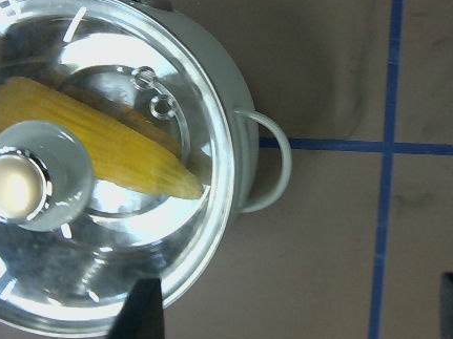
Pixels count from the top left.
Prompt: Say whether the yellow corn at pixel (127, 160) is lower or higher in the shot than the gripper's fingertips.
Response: Higher.

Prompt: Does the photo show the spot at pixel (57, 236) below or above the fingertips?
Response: Above.

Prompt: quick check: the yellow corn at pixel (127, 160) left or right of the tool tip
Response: Left.

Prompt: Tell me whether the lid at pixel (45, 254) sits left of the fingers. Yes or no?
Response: Yes.

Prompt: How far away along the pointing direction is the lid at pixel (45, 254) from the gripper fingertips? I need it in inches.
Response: About 8.0 inches.

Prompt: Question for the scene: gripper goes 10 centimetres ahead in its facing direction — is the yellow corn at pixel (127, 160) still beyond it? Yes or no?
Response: Yes.

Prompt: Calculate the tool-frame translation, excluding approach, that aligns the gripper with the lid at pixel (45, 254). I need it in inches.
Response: Left: 7.0 inches and down: 2.8 inches.

